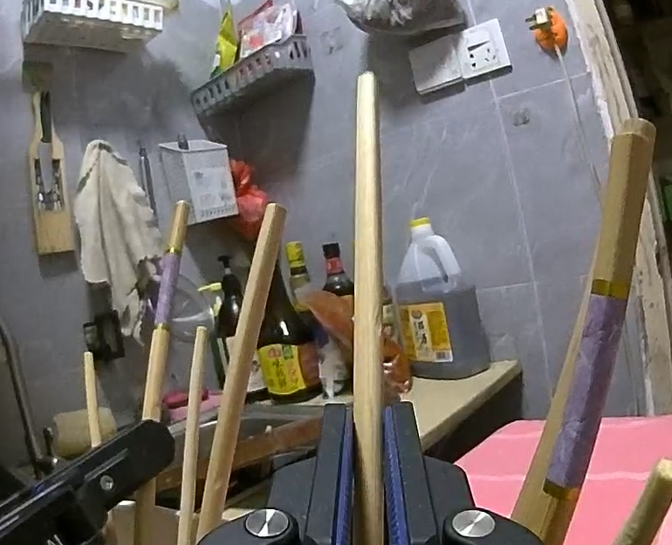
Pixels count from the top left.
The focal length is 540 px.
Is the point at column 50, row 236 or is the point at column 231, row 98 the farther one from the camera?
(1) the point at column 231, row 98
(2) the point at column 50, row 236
(1)

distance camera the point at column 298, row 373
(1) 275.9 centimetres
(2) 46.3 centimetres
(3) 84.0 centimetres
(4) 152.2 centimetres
(3)

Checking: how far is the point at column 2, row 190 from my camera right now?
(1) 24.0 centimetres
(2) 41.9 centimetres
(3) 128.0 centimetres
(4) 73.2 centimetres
(4)

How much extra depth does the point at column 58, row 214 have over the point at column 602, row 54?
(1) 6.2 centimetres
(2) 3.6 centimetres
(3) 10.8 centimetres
(3)

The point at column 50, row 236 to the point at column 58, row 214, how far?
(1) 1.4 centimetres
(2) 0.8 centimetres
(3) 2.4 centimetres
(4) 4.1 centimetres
(4)

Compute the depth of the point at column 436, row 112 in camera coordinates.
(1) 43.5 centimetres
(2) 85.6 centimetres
(2)

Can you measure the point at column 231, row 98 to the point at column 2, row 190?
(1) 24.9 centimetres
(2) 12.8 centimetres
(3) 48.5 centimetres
(3)

